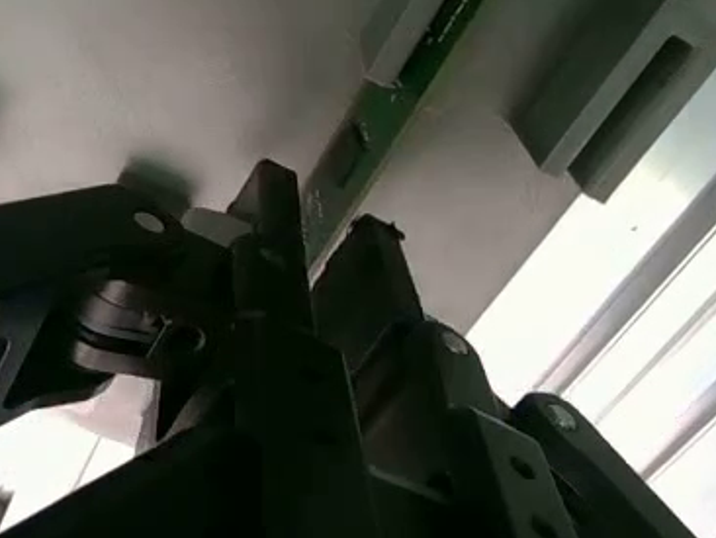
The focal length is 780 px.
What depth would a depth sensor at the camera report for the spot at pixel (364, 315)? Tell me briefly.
0.14 metres from the camera.

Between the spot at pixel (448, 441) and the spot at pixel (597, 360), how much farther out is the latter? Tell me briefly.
Close to 0.11 metres.

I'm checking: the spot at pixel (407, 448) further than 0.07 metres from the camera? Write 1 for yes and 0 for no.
1

